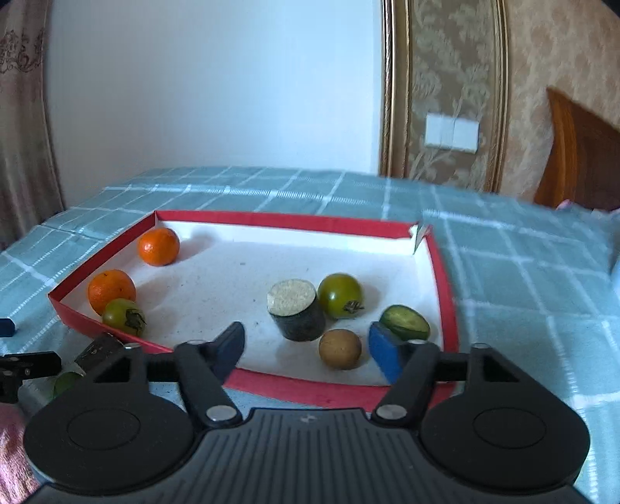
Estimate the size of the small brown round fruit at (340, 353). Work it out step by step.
Physical size ≈ 2.5 cm
Endpoints: (340, 328), (340, 370)
Size in pixels = 370 − 328 = 42 px
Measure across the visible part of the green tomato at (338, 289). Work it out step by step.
Physical size ≈ 3.3 cm
Endpoints: (336, 273), (344, 318)
Size in pixels = √((344 − 336)² + (318 − 273)²) = 46 px
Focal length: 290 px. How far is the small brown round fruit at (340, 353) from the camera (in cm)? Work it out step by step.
Depth = focal length × physical size ÷ size in pixels = 290 × 2.5 ÷ 42 = 17.3 cm
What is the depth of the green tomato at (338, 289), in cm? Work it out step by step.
Depth = focal length × physical size ÷ size in pixels = 290 × 3.3 ÷ 46 = 20.8 cm
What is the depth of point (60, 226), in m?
0.385
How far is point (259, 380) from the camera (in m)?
0.140
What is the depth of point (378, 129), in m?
0.715
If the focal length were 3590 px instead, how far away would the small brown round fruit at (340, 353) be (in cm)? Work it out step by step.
Depth = focal length × physical size ÷ size in pixels = 3590 × 2.5 ÷ 42 = 213.7 cm
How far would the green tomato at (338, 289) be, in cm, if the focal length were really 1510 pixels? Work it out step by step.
Depth = focal length × physical size ÷ size in pixels = 1510 × 3.3 ÷ 46 = 108.3 cm
